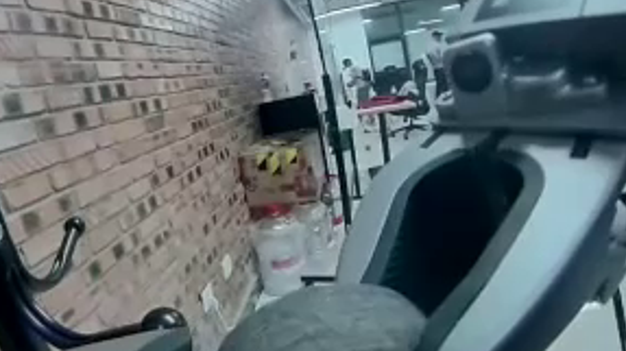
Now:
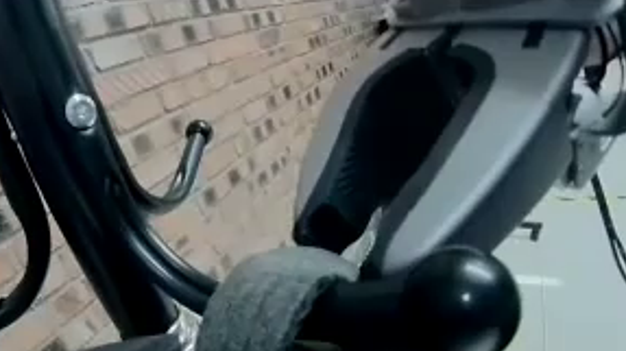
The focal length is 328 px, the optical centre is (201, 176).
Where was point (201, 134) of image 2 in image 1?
[76, 228]
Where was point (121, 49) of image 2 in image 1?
[16, 132]
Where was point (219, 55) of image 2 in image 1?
[107, 139]
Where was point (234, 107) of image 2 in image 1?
[119, 187]
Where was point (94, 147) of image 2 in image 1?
[0, 249]
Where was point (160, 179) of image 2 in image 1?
[46, 255]
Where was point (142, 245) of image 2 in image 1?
[37, 319]
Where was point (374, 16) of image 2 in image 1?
[255, 100]
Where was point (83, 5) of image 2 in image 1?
out of view
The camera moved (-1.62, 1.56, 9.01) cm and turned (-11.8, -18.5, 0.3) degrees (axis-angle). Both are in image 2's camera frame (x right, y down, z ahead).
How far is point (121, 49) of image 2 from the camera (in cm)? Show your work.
In image 1: (16, 132)
Lens distortion: too large to triangulate
Depth by eye ≈ 57.4 cm
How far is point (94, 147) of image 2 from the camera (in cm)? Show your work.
In image 1: (0, 249)
Lens distortion: too large to triangulate
Depth by eye ≈ 11.7 cm
